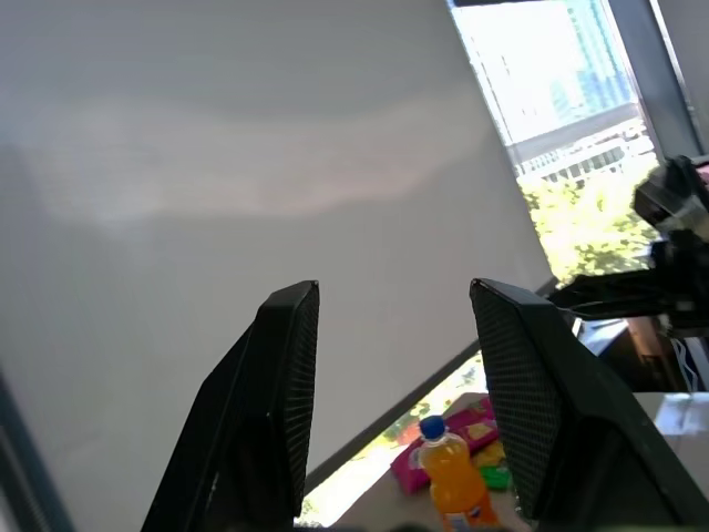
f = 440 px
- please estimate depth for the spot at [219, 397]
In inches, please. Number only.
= 2.7
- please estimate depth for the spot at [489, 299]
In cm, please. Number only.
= 9.6
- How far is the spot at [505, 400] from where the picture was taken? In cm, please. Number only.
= 8.3
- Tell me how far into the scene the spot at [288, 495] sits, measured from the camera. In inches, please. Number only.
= 2.8
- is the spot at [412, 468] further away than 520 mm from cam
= yes
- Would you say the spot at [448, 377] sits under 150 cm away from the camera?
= yes
